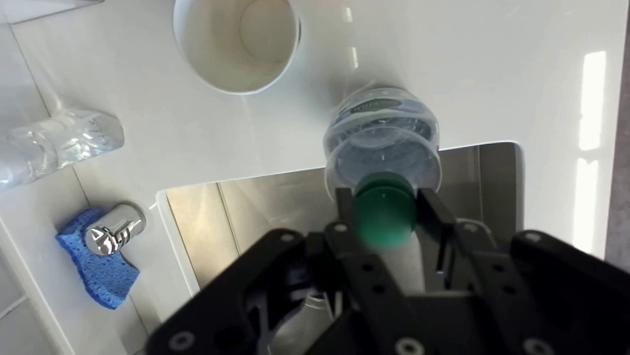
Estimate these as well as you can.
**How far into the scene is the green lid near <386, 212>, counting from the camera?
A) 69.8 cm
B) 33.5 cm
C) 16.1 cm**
C

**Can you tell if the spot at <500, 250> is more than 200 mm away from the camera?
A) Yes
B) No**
B

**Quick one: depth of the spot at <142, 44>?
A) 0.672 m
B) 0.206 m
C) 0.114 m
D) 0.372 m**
D

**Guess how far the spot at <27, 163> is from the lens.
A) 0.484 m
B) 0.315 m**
B

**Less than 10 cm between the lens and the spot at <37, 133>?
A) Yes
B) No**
B

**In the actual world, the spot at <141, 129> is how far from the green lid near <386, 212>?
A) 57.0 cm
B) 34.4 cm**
B

